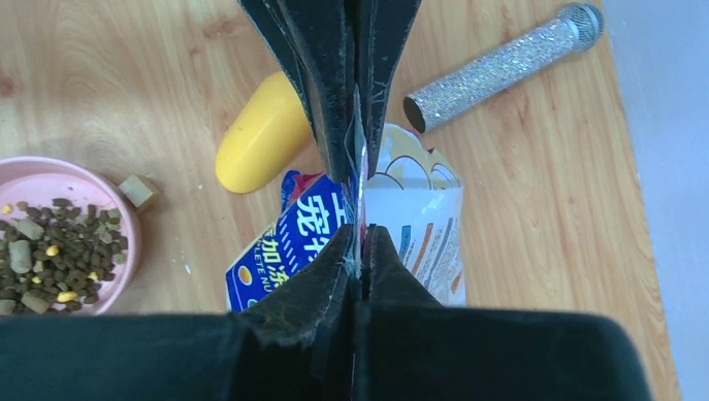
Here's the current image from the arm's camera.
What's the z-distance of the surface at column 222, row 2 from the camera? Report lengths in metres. approx. 0.388 metres
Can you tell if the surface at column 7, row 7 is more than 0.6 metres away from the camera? no
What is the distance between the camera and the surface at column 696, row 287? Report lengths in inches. approx. 18.3 inches
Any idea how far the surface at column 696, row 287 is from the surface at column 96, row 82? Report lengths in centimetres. approx. 62.0 centimetres
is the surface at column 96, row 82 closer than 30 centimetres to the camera no
